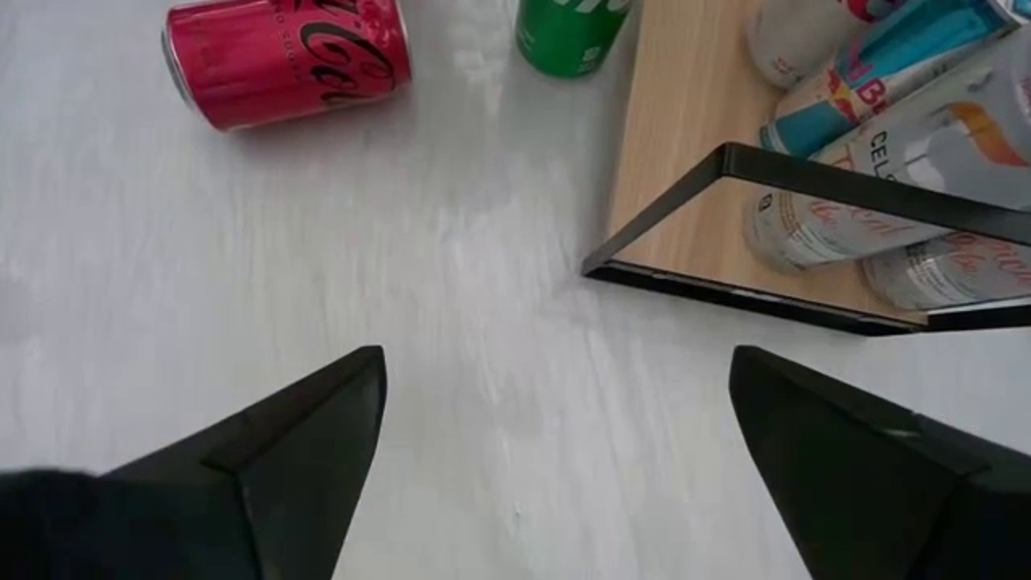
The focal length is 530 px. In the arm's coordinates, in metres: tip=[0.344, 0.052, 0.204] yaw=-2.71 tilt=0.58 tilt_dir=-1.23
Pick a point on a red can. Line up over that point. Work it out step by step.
Red can: at (274, 58)
Where the gripper would land: (507, 397)
Offset right in the image ≈ -0.128 m
Offset up in the image ≈ 0.171 m
Image right, in the arm's axes = (cos(yaw), sin(yaw)) = (cos(-2.71), sin(-2.71)) = (-0.908, -0.418)
Image up, in the arm's axes = (-sin(yaw), cos(yaw)) = (0.418, -0.908)
Move = offset right × image right + offset up × image up = -0.128 × (-0.908, -0.418) + 0.171 × (0.418, -0.908) = (0.188, -0.102) m
New position = tip + move = (0.344, 0.052) + (0.188, -0.102) = (0.532, -0.050) m
Distance to move = √(0.188² + (-0.102)²) = 0.214 m
Lined up to begin with (within 0.02 m)? 0.214 ≥ 0.02, so no
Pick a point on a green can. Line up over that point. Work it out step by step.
Green can: at (567, 29)
Where the gripper would land: (507, 397)
Offset right in the image ≈ 0.029 m
Offset up in the image ≈ 0.209 m
Image right, in the arm's axes = (cos(yaw), sin(yaw)) = (cos(-2.71), sin(-2.71)) = (-0.908, -0.418)
Image up, in the arm's axes = (-sin(yaw), cos(yaw)) = (0.418, -0.908)
Move = offset right × image right + offset up × image up = 0.029 × (-0.908, -0.418) + 0.209 × (0.418, -0.908) = (0.061, -0.202) m
New position = tip + move = (0.344, 0.052) + (0.061, -0.202) = (0.405, -0.150) m
Distance to move = √(0.061² + (-0.202)²) = 0.211 m
Lined up to begin with (within 0.02 m)? 0.211 ≥ 0.02, so no
